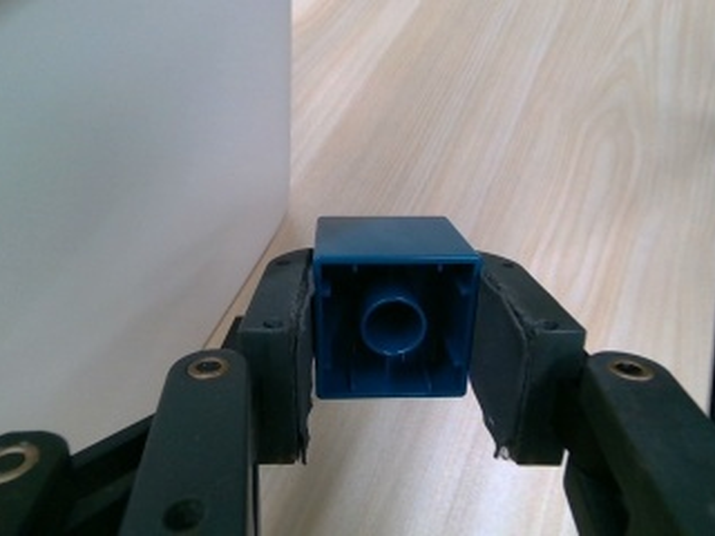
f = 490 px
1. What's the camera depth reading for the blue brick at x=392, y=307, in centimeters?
approx. 10 cm
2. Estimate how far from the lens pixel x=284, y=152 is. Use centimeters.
approx. 16 cm
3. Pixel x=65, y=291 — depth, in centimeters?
approx. 7 cm
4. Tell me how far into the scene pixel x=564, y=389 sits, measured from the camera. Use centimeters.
approx. 7 cm
